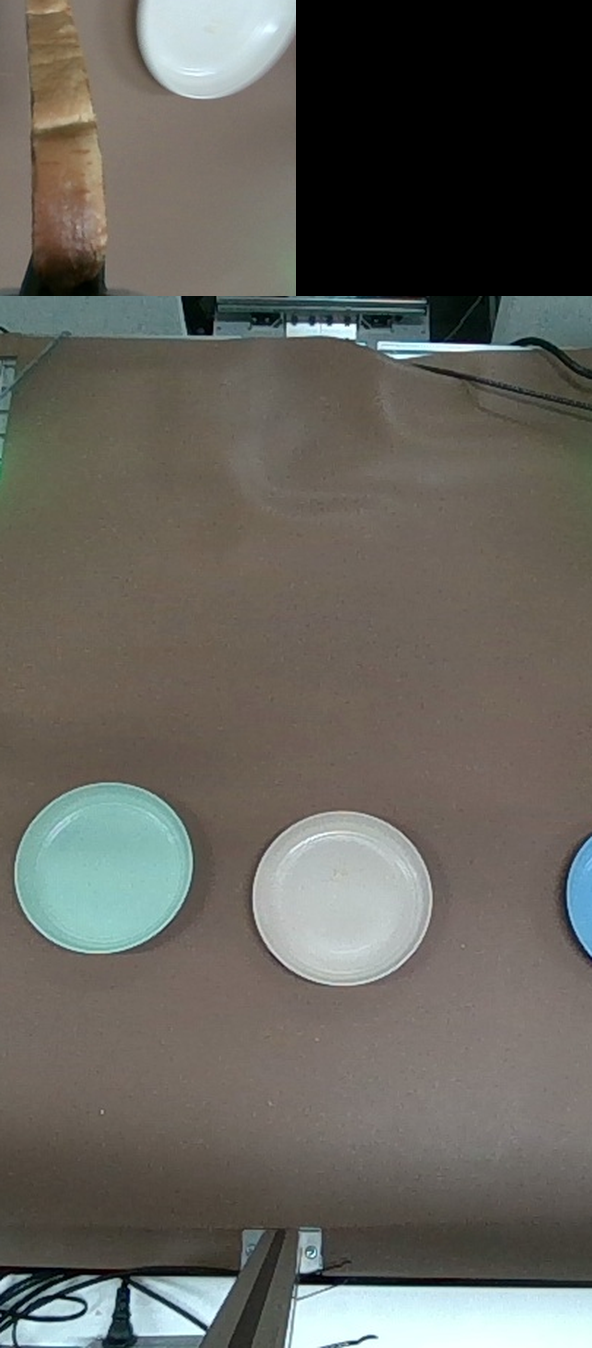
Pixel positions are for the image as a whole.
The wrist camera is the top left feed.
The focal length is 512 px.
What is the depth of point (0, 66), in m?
0.42
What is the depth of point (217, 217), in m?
0.65
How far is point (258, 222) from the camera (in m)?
0.70
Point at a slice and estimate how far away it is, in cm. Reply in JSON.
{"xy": [63, 136], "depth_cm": 12.4}
